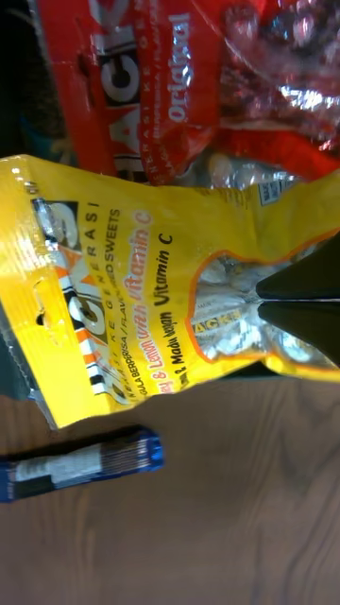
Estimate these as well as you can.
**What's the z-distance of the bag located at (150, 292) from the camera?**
10.7 cm

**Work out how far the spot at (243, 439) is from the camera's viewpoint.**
27.9 cm

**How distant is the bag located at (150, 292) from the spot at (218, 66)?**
8.5 cm

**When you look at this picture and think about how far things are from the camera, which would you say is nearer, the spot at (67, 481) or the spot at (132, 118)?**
The spot at (132, 118)

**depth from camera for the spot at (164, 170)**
13.3 cm

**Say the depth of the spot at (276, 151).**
13.8 cm

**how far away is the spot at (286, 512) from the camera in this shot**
32.8 cm

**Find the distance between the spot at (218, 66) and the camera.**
10.9 cm

